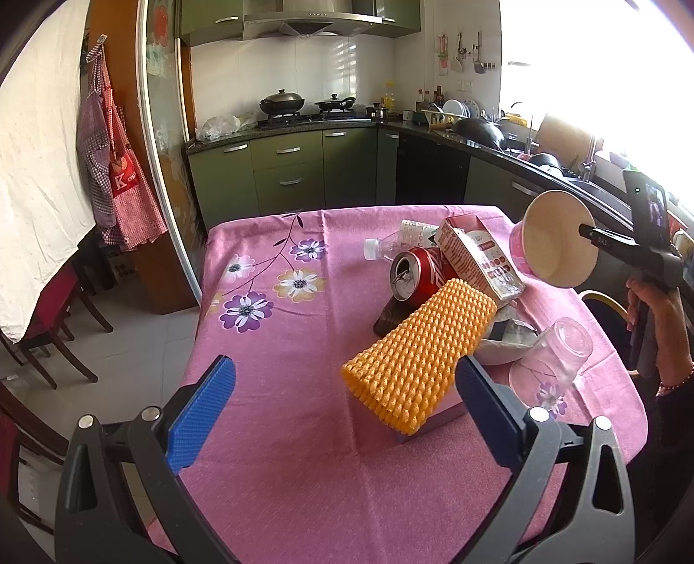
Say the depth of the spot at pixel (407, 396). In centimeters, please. 15
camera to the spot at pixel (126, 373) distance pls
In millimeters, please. 963
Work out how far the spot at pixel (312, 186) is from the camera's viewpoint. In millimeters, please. 1700
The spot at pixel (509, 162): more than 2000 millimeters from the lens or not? Nope
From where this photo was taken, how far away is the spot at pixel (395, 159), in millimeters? 1513
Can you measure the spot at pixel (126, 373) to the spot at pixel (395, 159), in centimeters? 196
